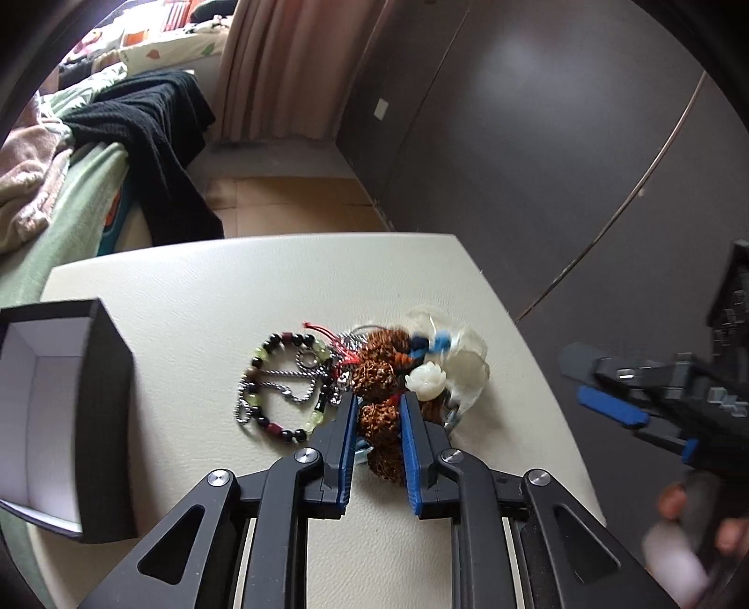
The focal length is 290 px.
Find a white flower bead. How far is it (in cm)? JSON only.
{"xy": [425, 381], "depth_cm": 12.7}
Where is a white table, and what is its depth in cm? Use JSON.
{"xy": [197, 300], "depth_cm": 17.3}
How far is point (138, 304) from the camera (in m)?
0.153
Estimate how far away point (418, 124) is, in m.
0.798
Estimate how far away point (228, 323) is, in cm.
17.3
